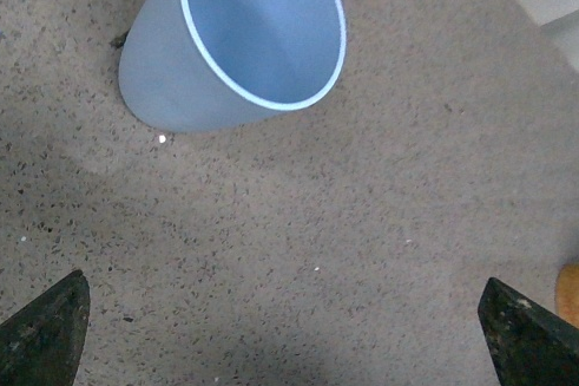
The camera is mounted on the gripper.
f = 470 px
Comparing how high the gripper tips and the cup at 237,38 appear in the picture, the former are lower.
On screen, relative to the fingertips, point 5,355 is lower.
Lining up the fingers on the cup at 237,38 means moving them 0.9 centimetres to the left and 2.2 centimetres up.
